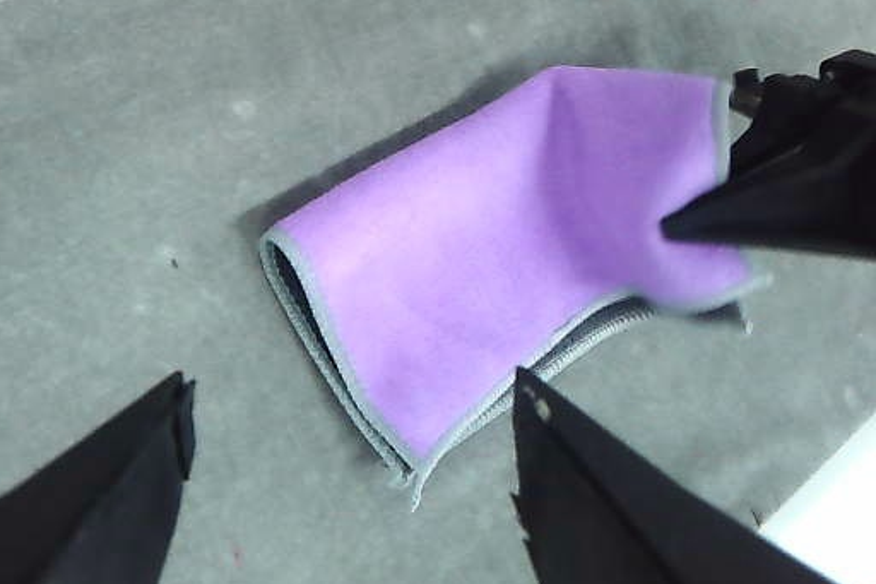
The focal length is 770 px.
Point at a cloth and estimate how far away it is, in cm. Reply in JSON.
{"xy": [497, 245], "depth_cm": 35.5}
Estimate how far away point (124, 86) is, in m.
0.31
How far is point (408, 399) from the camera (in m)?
0.32
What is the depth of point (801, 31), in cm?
48.7
